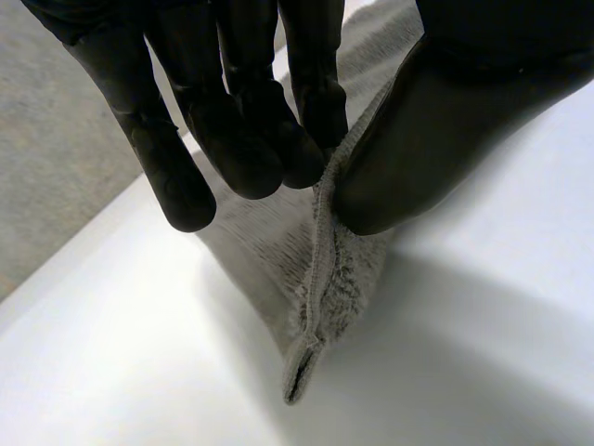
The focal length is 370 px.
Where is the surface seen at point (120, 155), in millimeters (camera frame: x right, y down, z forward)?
(-279, -111, 568)

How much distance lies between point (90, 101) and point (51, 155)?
0.096m

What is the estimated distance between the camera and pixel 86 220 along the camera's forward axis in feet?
1.845

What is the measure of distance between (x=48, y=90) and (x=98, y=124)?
0.239 feet

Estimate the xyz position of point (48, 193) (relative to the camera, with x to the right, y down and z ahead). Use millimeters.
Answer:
(-365, -47, 530)

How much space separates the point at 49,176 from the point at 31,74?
137 millimetres

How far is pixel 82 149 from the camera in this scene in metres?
0.539

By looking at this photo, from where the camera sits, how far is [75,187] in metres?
0.546

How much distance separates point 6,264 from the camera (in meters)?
0.522

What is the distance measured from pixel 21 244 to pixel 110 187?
14.7 centimetres

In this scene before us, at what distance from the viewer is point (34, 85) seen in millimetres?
493

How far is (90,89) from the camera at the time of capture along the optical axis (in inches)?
20.78

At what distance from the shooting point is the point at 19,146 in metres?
0.499

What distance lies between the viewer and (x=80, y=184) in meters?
0.548

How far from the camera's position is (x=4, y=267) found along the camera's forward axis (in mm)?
521

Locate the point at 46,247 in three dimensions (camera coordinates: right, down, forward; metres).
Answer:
(-0.377, 0.032, 0.543)
